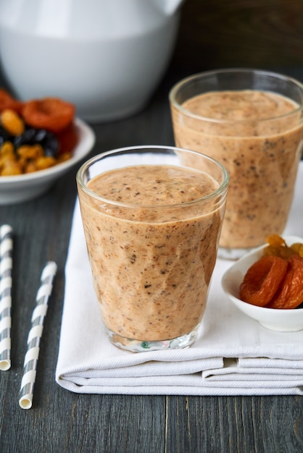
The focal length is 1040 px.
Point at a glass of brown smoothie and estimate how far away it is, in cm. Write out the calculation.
Location: (152, 242)
Opposite edges: (152, 146), (152, 349)
Apparent span = 349 - 146 = 203 px
Physical span ≈ 10.4 cm
Depth = focal length × physical span / apparent span = 1040 × 10.4 / 203 = 53.3 cm
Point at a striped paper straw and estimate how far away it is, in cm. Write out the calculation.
Location: (36, 335)
Opposite edges: (23, 407), (49, 261)
Apparent span = √((49 - 23)² + (407 - 261)²) = 148 px
Physical span ≈ 8.1 cm
Depth = focal length × physical span / apparent span = 1040 × 8.1 / 148 = 56.9 cm
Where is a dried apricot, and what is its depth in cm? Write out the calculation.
Location: (48, 113)
Opposite edges: (22, 112), (74, 115)
Apparent span = √((74 - 22)² + (115 - 112)²) = 52 px
Physical span ≈ 3.8 cm
Depth = focal length × physical span / apparent span = 1040 × 3.8 / 52 = 76.0 cm
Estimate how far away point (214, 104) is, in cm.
64.1
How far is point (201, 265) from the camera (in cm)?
53.5
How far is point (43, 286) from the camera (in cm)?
60.7
